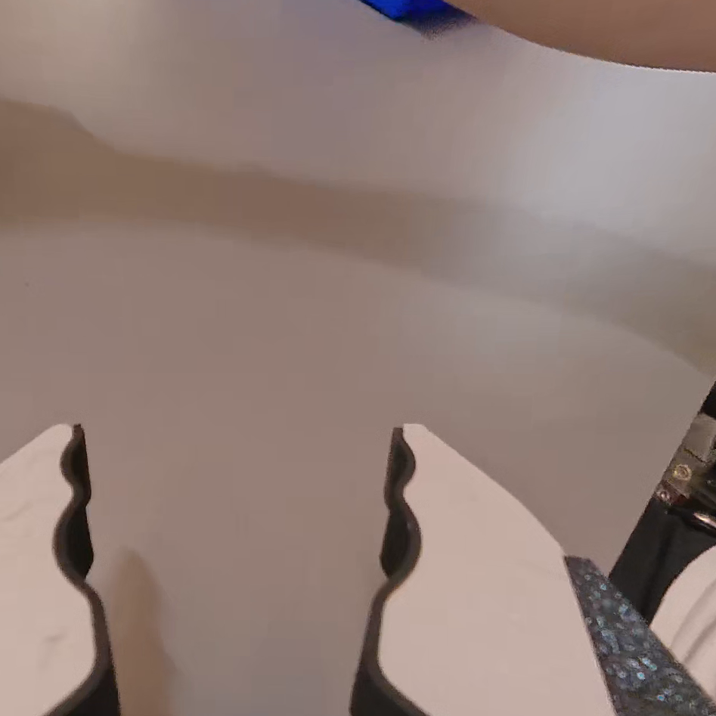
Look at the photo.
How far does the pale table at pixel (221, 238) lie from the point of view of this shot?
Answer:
28.3 cm
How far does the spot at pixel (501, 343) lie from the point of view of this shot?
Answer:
29.2 cm
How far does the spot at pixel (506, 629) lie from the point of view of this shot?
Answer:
7.7 cm
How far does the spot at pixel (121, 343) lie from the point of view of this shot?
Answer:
22.3 cm
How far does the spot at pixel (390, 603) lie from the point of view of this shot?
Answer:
7.8 cm
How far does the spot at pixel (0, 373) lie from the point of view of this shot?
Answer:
19.6 cm
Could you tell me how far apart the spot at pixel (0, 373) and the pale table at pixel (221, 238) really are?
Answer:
12.0 cm
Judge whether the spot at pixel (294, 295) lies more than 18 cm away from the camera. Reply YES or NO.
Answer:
YES
